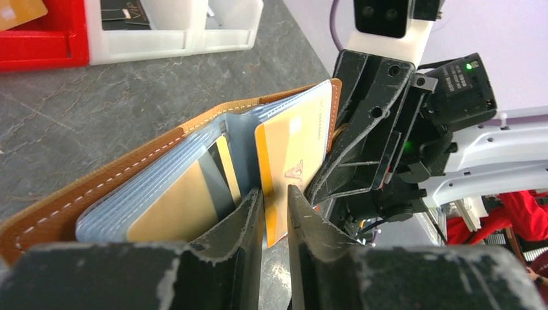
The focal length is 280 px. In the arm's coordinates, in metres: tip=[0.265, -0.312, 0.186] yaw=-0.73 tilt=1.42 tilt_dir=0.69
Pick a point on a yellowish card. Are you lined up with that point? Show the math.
Yellowish card: pixel (291, 135)
Going straight down, the gripper lands at: (146, 237)
Offset right in the picture ≈ -0.009 m, ignoring height (the point only appears right of the landing spot because of the viewpoint)
Offset up in the picture ≈ 0.020 m
Picture right, in the arm's axes = (cos(yaw), sin(yaw)) = (cos(-0.73), sin(-0.73)) = (0.745, -0.667)
Picture up, in the arm's axes = (-sin(yaw), cos(yaw)) = (0.667, 0.745)
Move = offset right · picture right + offset up · picture up = -0.009 · (0.745, -0.667) + 0.020 · (0.667, 0.745) = (0.007, 0.021) m
New position = tip + move = (0.265, -0.312) + (0.007, 0.021) = (0.272, -0.291) m
Length of the move = √(0.007² + 0.021²) = 0.022 m
Lined up (within 0.02 m)? 0.022 ≥ 0.02, so no
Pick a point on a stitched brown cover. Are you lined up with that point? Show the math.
Stitched brown cover: pixel (42, 224)
Going straight down, the gripper lands at: (146, 237)
Offset right in the picture ≈ -0.090 m
Offset up in the picture ≈ -0.033 m, ignoring height (the point only appears above the landing spot because of the viewpoint)
Picture right, in the arm's axes = (cos(yaw), sin(yaw)) = (cos(-0.73), sin(-0.73)) = (0.745, -0.667)
Picture up, in the arm's axes = (-sin(yaw), cos(yaw)) = (0.667, 0.745)
Move = offset right · picture right + offset up · picture up = -0.090 · (0.745, -0.667) + (-0.033) · (0.667, 0.745) = (-0.089, 0.035) m
New position = tip + move = (0.265, -0.312) + (-0.089, 0.035) = (0.176, -0.277) m
Length of the move = √((-0.089)² + 0.035²) = 0.096 m
Lined up (within 0.02 m)? 0.096 ≥ 0.02, so no
